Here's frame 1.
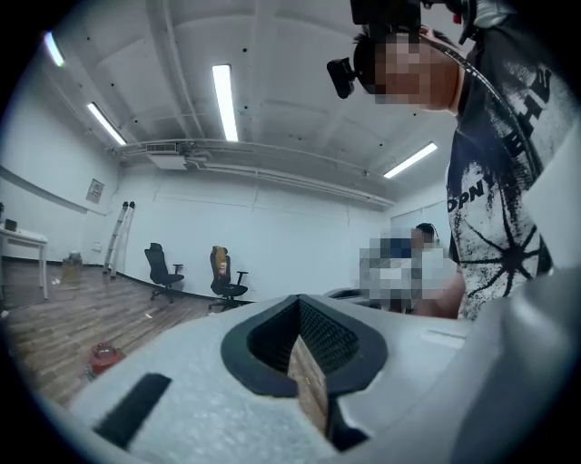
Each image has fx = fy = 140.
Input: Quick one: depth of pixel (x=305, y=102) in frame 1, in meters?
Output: 2.01 metres.
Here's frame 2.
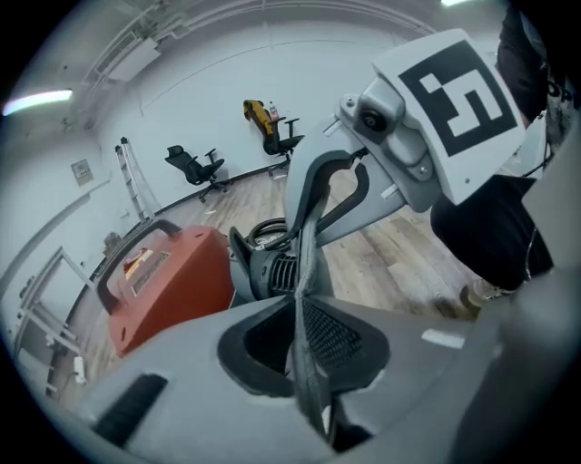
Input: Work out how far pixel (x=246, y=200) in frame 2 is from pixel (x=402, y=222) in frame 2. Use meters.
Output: 1.44 metres.
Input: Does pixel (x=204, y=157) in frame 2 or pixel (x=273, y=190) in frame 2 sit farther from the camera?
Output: Pixel (x=204, y=157) in frame 2.
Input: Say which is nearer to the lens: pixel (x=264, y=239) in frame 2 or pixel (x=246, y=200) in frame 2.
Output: Pixel (x=264, y=239) in frame 2.
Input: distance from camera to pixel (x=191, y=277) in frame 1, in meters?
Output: 2.49 metres.
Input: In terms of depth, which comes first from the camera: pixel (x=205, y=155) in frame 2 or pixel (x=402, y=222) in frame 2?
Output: Pixel (x=402, y=222) in frame 2.
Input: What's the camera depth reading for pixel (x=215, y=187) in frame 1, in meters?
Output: 2.99 metres.
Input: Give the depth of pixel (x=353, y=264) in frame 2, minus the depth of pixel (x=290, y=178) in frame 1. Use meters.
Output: -2.33 metres.
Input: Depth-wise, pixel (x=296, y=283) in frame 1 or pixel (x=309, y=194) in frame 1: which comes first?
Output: Pixel (x=296, y=283) in frame 1.
